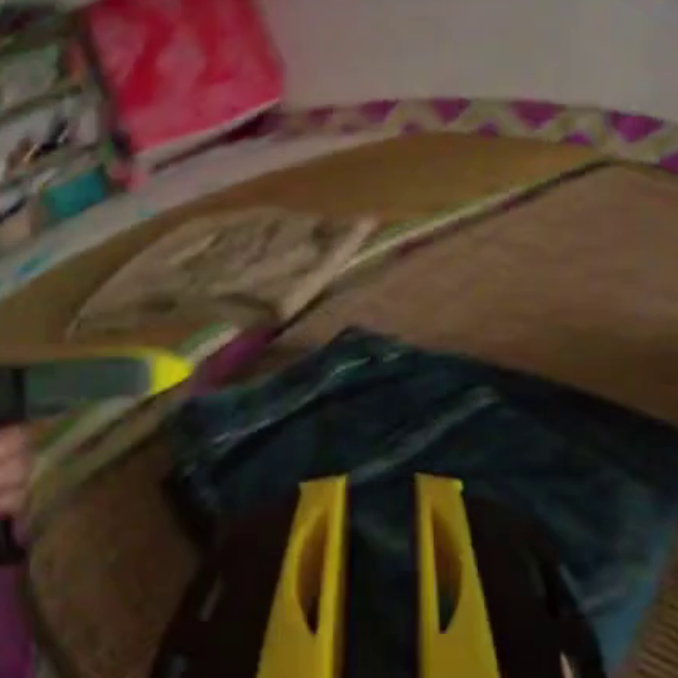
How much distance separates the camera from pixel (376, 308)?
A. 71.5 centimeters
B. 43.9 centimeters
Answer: A
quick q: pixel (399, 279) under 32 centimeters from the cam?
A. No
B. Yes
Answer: A
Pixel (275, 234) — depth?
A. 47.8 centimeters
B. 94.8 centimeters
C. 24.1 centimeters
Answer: B
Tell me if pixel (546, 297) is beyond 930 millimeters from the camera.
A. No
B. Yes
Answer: A
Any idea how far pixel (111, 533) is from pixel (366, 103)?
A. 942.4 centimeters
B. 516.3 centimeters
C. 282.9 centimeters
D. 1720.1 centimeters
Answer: C
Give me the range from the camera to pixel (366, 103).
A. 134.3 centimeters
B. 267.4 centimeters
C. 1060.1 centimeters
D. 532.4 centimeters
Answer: B
